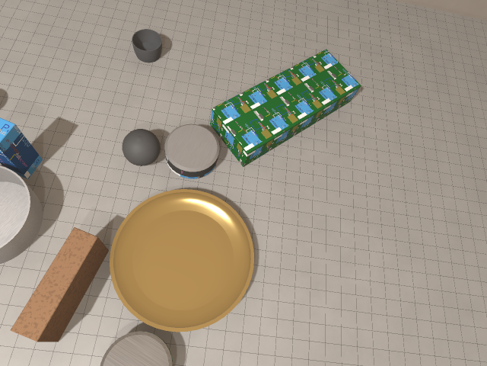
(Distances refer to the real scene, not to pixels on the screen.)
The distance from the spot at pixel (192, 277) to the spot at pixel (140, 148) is 7.9 inches.
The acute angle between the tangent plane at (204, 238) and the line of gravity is 90°.
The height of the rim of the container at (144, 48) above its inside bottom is 1.1 inches.
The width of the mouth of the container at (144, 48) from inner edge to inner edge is 1.9 inches.
